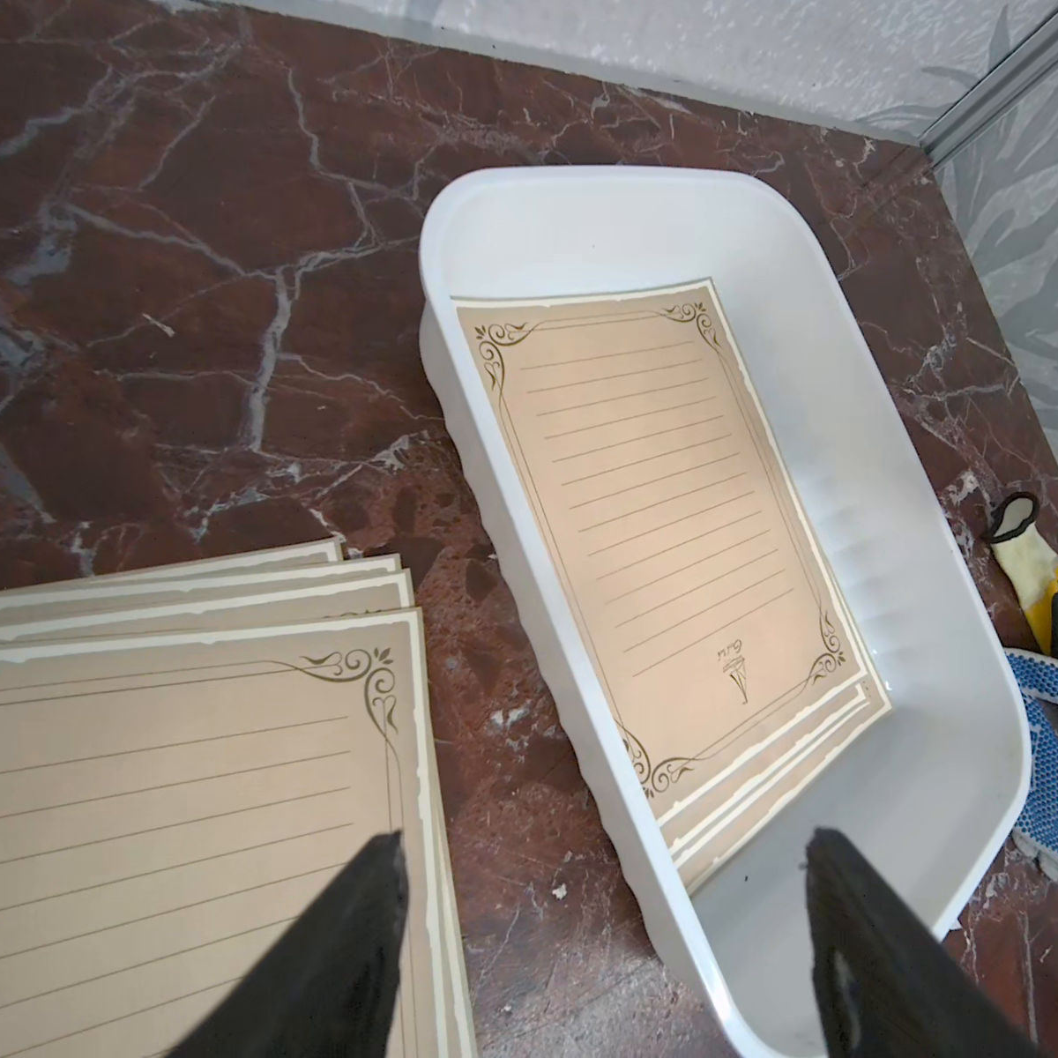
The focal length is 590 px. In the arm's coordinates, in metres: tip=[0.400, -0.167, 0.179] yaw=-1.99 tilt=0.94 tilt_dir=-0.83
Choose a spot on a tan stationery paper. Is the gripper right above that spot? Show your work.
Tan stationery paper: pixel (60, 824)
Going straight down, the gripper lands at: (402, 808)
Error right in the image ≈ -0.102 m
Error up in the image ≈ -0.002 m
Image right, in the arm's axes = (cos(yaw), sin(yaw)) = (cos(-1.99), sin(-1.99)) = (-0.407, -0.913)
Image up, in the arm's axes = (-sin(yaw), cos(yaw)) = (0.913, -0.407)
Move = error right * image right + error up * image up = -0.102 * (-0.407, -0.913) + (-0.002) * (0.913, -0.407) = (0.040, 0.094) m
Goal = tip + move = (0.400, -0.167) + (0.040, 0.094) = (0.440, -0.073) m
Length of the move = sqrt(0.040^2 + 0.094^2) = 0.102 m
Lined up (within 0.02 m)? 0.102 >= 0.02, so no
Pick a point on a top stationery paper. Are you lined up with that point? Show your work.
Top stationery paper: pixel (712, 619)
Going straight down, the gripper lands at: (402, 808)
Error right in the image ≈ 0.153 m
Error up in the image ≈ 0.085 m
Image right, in the arm's axes = (cos(yaw), sin(yaw)) = (cos(-1.99), sin(-1.99)) = (-0.407, -0.913)
Image up, in the arm's axes = (-sin(yaw), cos(yaw)) = (0.913, -0.407)
Move = error right * image right + error up * image up = 0.153 * (-0.407, -0.913) + 0.085 * (0.913, -0.407) = (0.015, -0.174) m
Goal = tip + move = (0.400, -0.167) + (0.015, -0.174) = (0.415, -0.341) m
Length of the move = sqrt(0.015^2 + (-0.174)^2) = 0.175 m
Lined up (within 0.02 m)? 0.175 >= 0.02, so no
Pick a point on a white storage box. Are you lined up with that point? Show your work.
White storage box: pixel (525, 233)
Going straight down, the gripper lands at: (402, 808)
Error right in the image ≈ 0.018 m
Error up in the image ≈ 0.230 m
Image right, in the arm's axes = (cos(yaw), sin(yaw)) = (cos(-1.99), sin(-1.99)) = (-0.407, -0.913)
Image up, in the arm's axes = (-sin(yaw), cos(yaw)) = (0.913, -0.407)
Move = error right * image right + error up * image up = 0.018 * (-0.407, -0.913) + 0.230 * (0.913, -0.407) = (0.203, -0.110) m
Goal = tip + move = (0.400, -0.167) + (0.203, -0.110) = (0.603, -0.277) m
Length of the move = sqrt(0.203^2 + (-0.110)^2) = 0.231 m
Lined up (within 0.02 m)? 0.231 >= 0.02, so no
